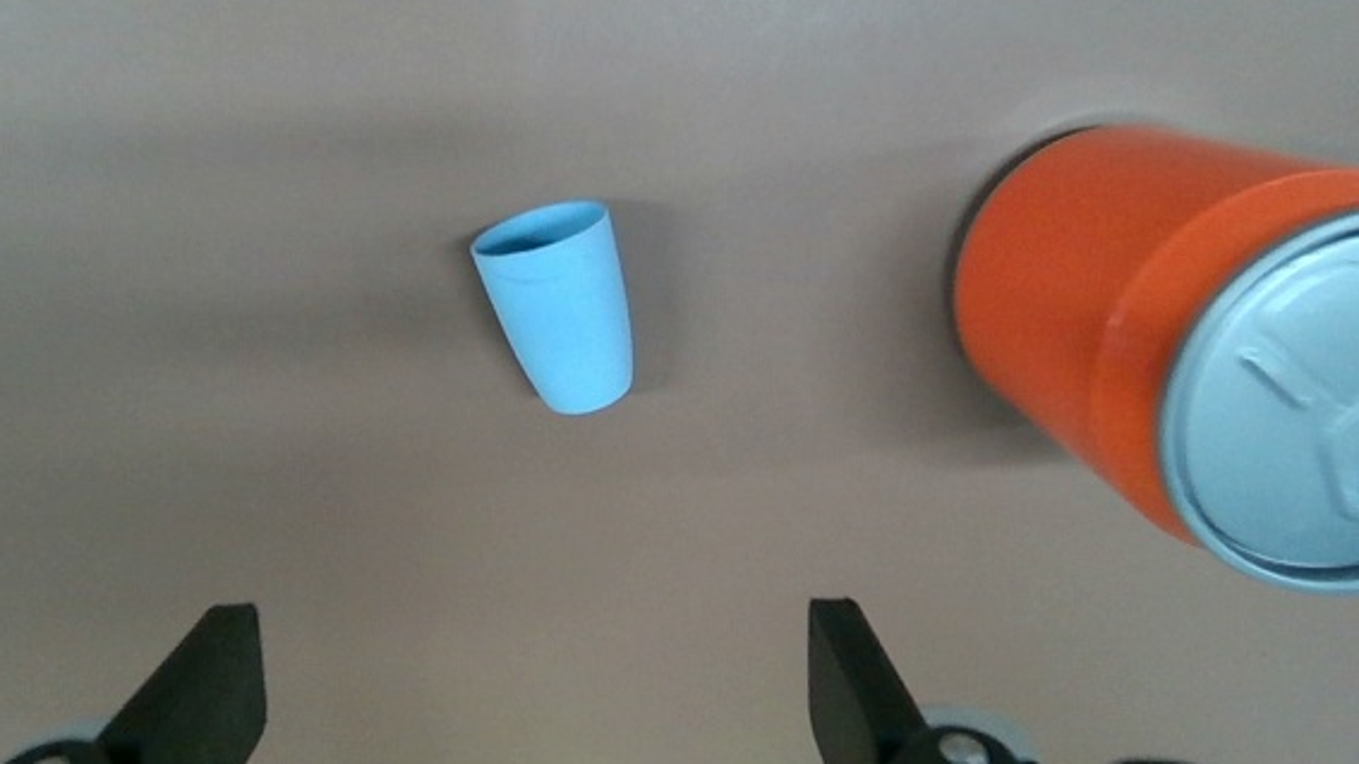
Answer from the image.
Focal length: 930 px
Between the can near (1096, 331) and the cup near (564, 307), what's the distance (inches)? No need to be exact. 10 inches
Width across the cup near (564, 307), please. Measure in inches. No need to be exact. Probably around 3 inches.
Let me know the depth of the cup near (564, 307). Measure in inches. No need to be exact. I'd estimate 19 inches.
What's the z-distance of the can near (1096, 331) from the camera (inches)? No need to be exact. 16 inches from the camera.
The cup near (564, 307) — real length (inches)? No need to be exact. 5 inches end to end.
